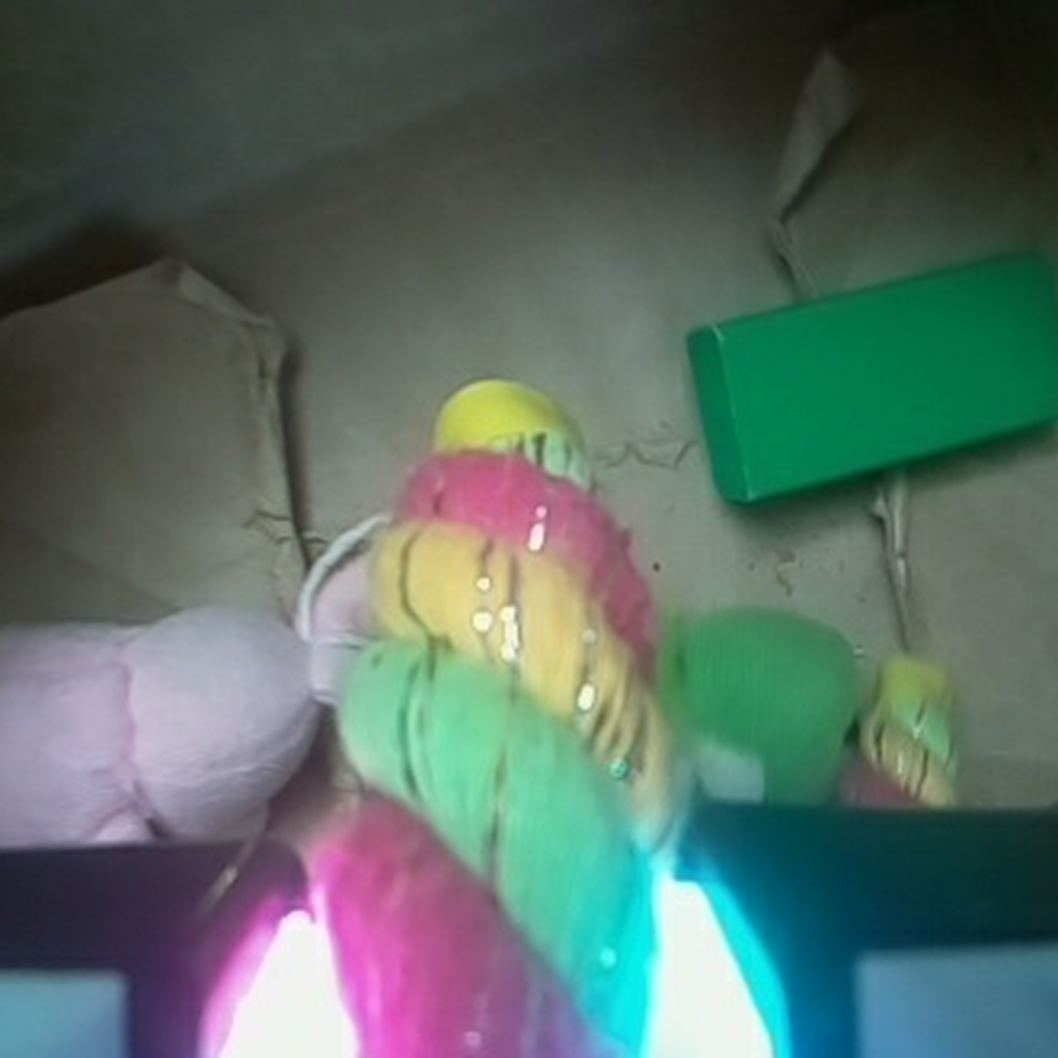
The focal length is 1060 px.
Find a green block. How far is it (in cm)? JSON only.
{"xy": [867, 378], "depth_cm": 17.5}
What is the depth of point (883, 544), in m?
0.195
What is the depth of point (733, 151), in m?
0.197
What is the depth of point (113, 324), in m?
0.192
